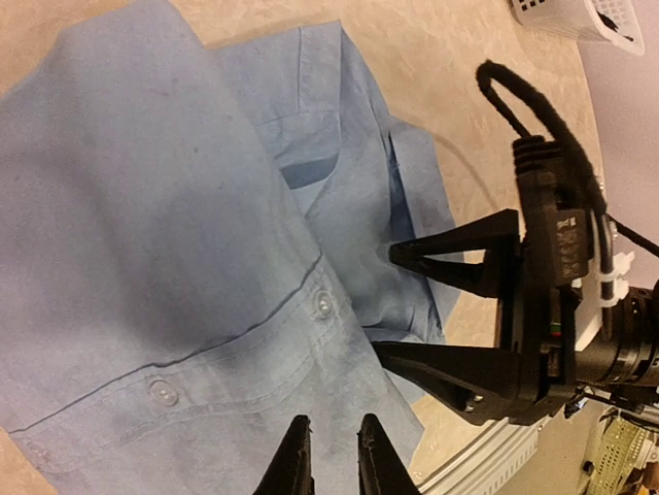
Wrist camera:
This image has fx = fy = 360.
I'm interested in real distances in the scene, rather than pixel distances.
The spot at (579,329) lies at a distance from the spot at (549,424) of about 41.0 cm.
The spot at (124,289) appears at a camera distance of 13.2 cm.
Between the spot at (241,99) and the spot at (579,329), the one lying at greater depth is the spot at (241,99).
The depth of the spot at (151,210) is 13.5 cm.
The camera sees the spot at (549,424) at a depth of 41.4 cm.
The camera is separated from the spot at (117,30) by 12.7 cm.
